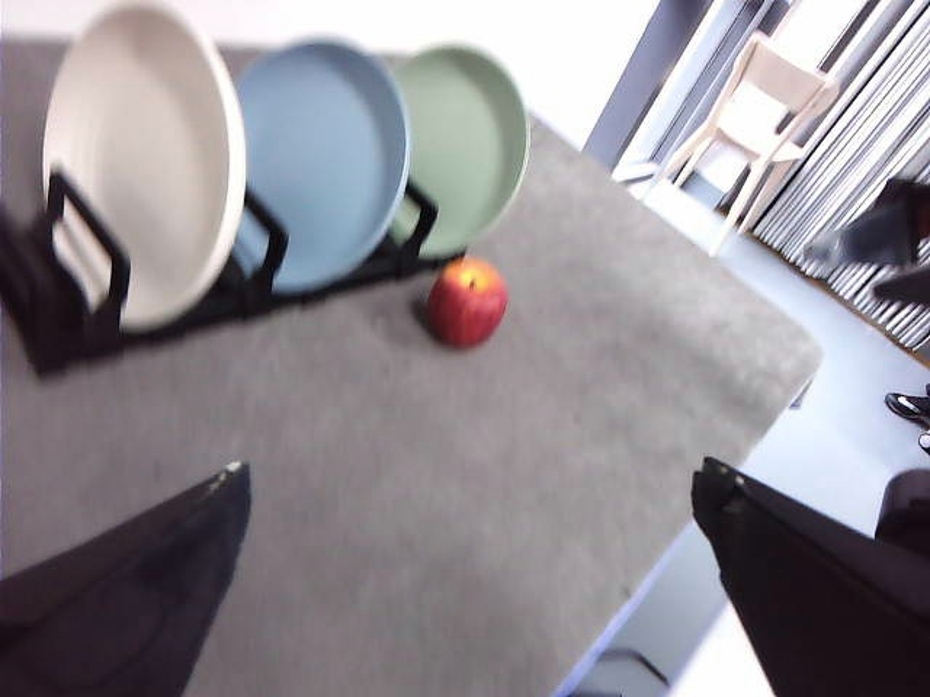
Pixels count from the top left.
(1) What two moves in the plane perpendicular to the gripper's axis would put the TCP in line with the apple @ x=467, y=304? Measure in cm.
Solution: 0.7 cm left / 8.9 cm down
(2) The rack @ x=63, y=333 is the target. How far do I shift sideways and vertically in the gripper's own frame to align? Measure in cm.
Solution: 26.2 cm left / 6.6 cm down
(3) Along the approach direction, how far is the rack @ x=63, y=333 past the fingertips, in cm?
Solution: 28.3 cm
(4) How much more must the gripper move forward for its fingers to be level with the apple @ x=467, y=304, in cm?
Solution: 42.7 cm
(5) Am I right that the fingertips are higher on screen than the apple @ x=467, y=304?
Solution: No
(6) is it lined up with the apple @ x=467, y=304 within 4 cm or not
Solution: No
